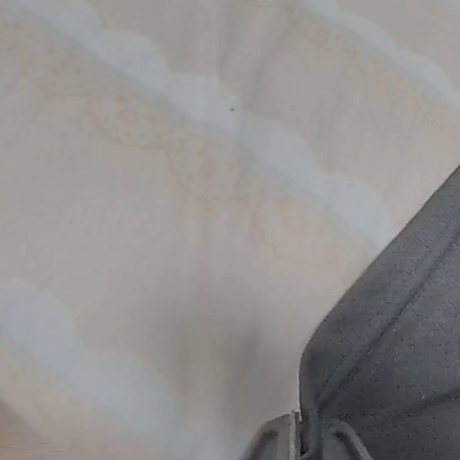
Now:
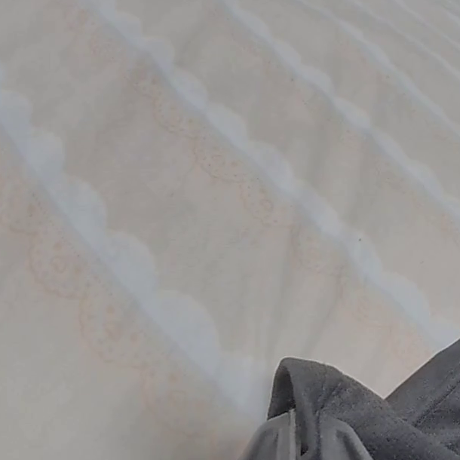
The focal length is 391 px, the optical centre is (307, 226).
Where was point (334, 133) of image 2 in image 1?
out of view
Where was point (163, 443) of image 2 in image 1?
[114, 159]
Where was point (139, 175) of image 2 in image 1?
out of view
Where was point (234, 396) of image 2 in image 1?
[189, 108]
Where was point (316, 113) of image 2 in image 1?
out of view
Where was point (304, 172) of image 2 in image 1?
out of view
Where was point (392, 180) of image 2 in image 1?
out of view
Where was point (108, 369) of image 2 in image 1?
[52, 100]
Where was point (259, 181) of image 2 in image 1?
out of view
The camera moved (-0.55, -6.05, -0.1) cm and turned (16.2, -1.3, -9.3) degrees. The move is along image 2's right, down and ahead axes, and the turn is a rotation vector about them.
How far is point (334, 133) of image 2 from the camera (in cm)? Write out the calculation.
Match in image 1: out of view, so can't triangulate
Depth ≈ 20.4 cm
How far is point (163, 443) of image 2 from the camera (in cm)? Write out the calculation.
Match in image 1: (114, 159)
Lens distortion: too large to triangulate
Depth ≈ 10.0 cm
